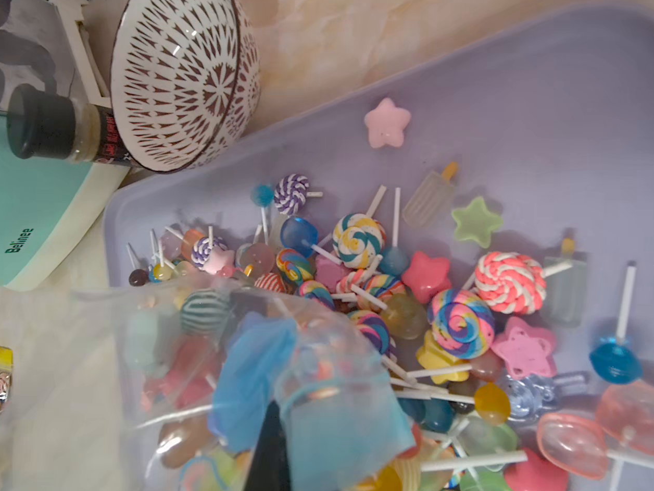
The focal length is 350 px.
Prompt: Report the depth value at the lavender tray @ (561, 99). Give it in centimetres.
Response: 16.2

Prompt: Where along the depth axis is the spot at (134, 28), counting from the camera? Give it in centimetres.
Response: 22.2

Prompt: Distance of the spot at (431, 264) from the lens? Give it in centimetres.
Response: 18.2

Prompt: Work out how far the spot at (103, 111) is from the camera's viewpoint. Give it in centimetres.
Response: 22.3

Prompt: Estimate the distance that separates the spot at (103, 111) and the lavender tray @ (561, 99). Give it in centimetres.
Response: 26.6

